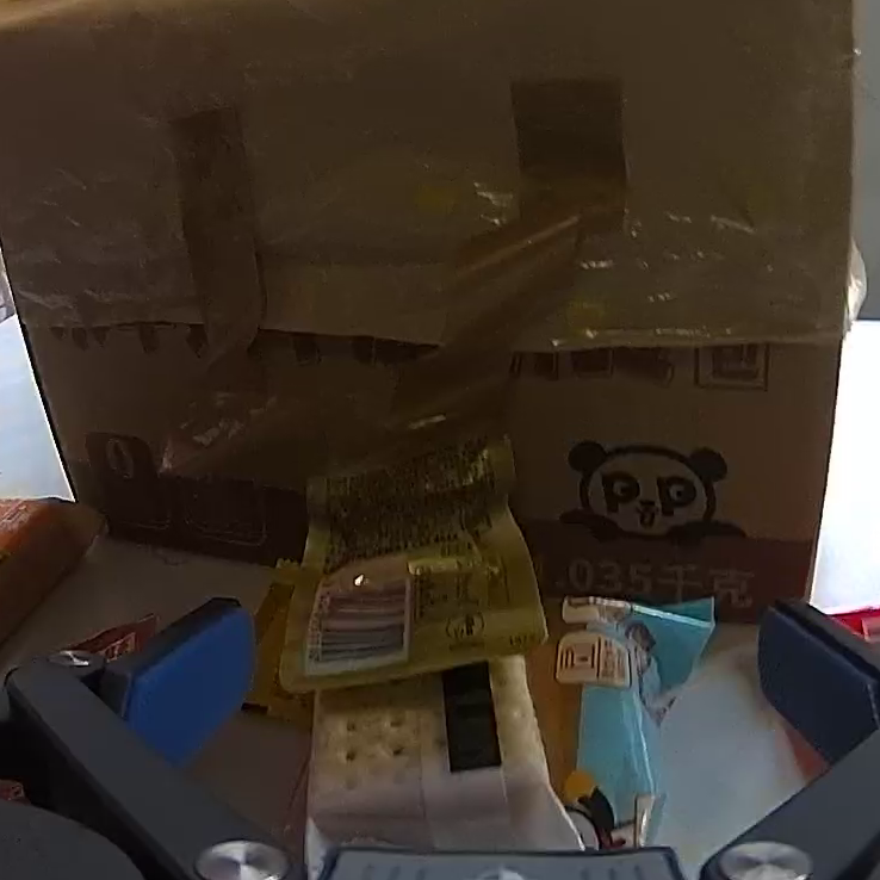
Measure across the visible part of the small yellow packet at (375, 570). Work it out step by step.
Physical span: about 5.6 cm
Opposite edges: (294, 587), (524, 541)
Span in pixels = sqrt((524 - 294)^2 + (587 - 541)^2) = 235 px
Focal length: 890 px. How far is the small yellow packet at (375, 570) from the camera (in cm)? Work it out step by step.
Distance from the camera = focal length * physical span / span in pixels = 890 * 5.6 / 235 = 21.2 cm
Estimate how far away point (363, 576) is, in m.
0.206
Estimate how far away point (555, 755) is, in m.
0.180
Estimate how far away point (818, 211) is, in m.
0.209
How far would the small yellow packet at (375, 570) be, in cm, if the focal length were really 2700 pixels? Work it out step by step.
Distance from the camera = focal length * physical span / span in pixels = 2700 * 5.6 / 235 = 64.3 cm
